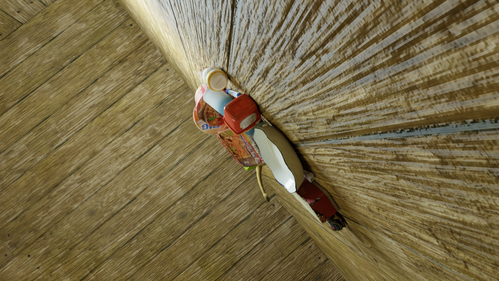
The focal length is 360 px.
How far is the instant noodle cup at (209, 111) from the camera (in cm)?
124.6
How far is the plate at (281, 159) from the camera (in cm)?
97.9
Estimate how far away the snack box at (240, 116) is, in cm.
96.0
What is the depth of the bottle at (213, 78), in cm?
103.8
